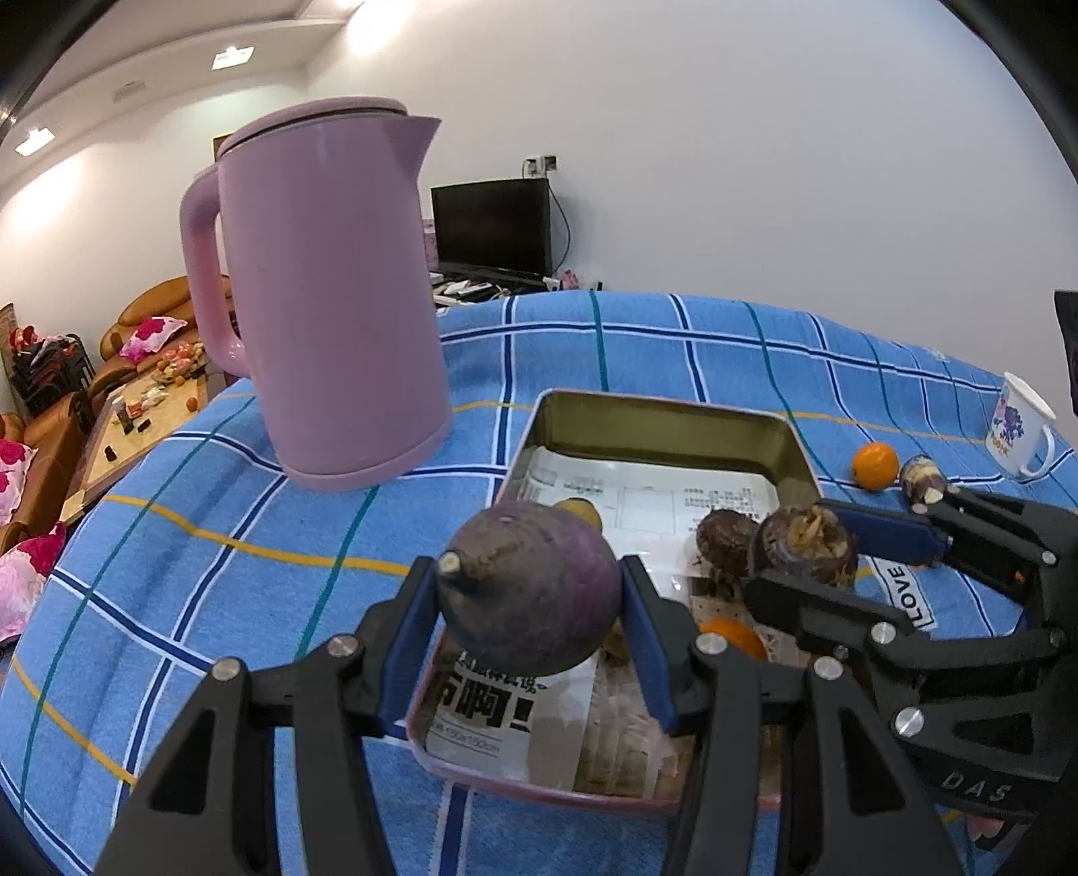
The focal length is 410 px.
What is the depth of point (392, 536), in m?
0.209
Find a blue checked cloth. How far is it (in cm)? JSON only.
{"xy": [203, 558], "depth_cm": 17.9}
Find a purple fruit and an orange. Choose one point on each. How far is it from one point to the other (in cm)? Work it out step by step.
Purple fruit: pixel (529, 582), depth: about 9.1 cm
Orange: pixel (874, 466), depth: about 21.3 cm
Difference in the image plane: about 24.3 cm
Depth difference = 21.3 - 9.1 = 12.2 cm
Distance = sqrt(difference in the image plane^2 + depth difference^2) = sqrt(24.3^2 + 12.2^2) = 27.2 cm
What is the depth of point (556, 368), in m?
0.323
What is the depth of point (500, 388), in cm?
33.0
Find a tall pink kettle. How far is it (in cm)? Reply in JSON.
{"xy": [312, 193], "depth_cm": 14.6}
